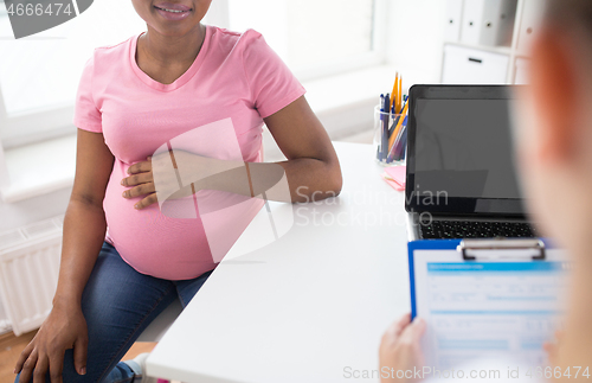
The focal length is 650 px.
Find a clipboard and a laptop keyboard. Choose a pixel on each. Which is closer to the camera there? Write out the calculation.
Clipboard: at (487, 298), depth ≈ 88.9 cm
Laptop keyboard: at (475, 229), depth ≈ 124.6 cm
Depths: 88.9 < 124.6
Closer: clipboard
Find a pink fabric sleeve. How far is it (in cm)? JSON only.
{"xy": [268, 76], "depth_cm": 147.7}
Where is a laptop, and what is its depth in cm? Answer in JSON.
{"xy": [462, 165], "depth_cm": 125.6}
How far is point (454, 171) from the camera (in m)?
1.258
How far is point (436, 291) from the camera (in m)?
0.903
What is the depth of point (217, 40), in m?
1.528
